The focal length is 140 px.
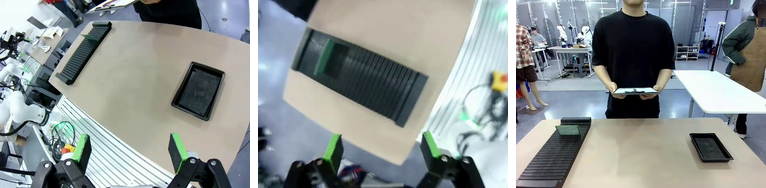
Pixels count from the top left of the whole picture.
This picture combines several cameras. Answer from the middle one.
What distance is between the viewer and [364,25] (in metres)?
0.457

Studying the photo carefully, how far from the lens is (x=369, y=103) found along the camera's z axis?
46.1cm

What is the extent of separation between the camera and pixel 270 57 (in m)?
1.588

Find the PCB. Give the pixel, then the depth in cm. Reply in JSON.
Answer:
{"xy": [323, 57], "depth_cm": 42.2}

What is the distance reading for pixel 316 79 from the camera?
1.598 feet

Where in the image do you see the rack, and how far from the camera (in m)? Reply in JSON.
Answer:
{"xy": [364, 78], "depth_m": 0.455}

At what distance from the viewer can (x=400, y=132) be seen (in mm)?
473

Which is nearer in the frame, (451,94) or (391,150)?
(391,150)

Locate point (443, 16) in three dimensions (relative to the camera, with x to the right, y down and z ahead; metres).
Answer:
(0.213, -0.280, 0.409)

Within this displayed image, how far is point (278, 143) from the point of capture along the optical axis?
1788 millimetres

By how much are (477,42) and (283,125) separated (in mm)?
2353

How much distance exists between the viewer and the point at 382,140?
19.08 inches

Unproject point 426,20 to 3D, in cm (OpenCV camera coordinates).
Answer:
(14.8, -25.7, 42.2)

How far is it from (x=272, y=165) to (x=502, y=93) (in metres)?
3.428

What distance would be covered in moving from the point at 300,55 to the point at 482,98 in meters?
0.804

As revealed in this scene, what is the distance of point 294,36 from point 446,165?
2024mm

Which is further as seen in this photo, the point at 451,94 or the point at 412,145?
the point at 451,94

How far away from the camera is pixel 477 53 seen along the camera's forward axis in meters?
0.532

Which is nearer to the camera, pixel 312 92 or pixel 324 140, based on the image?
pixel 312 92
